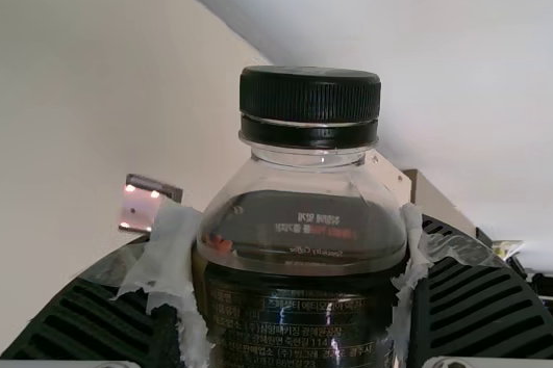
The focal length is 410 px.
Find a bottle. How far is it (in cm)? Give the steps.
Location: (299, 252)
Edges: (193, 269), (401, 269)
Span in the image = 401 - 193 = 208 px
Physical span ≈ 5.2 cm
Distance from the camera = focal length · physical span / span in the image = 410 · 5.2 / 208 = 10.2 cm
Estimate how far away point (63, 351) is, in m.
0.077
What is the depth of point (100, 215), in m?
0.333
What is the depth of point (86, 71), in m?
0.323
